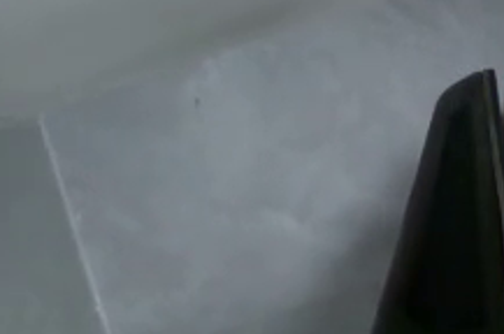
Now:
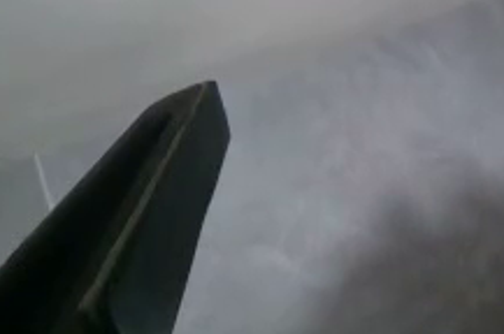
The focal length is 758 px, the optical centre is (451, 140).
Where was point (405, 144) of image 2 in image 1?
[418, 107]
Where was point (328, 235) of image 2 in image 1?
[338, 199]
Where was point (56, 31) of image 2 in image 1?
out of view
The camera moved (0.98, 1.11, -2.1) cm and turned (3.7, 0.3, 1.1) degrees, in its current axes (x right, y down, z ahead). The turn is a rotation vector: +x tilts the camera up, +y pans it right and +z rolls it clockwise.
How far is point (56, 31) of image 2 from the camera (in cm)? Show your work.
Same point in image 1: out of view, so can't triangulate
Depth by eye ≈ 41.9 cm
